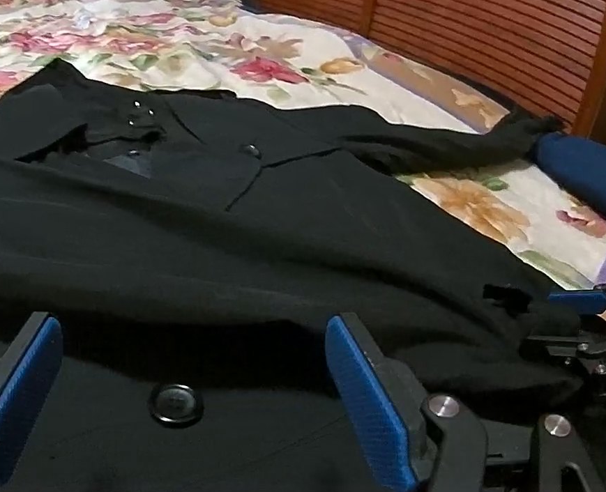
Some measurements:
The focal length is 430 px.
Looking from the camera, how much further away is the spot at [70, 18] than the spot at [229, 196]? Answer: 52.7 centimeters.
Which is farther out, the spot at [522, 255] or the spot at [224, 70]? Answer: The spot at [224, 70].
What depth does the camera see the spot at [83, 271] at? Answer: 18.1 centimeters.
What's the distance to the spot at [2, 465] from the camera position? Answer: 5.9 centimeters.
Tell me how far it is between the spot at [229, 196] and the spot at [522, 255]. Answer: 29.6 centimeters.
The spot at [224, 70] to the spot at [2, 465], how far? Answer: 67.9 centimeters.
